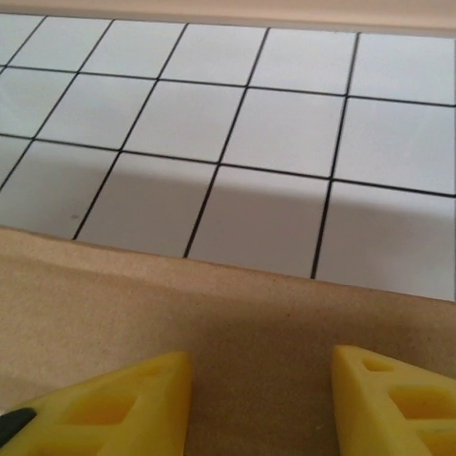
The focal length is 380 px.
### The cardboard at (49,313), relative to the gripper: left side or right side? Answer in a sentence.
To grasp the cardboard at (49,313), the jaws have to slide left.

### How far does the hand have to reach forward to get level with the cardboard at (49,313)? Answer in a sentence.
Only counting the approach direction, the cardboard at (49,313) is forward of the fingertip plane by 1.6 centimetres.

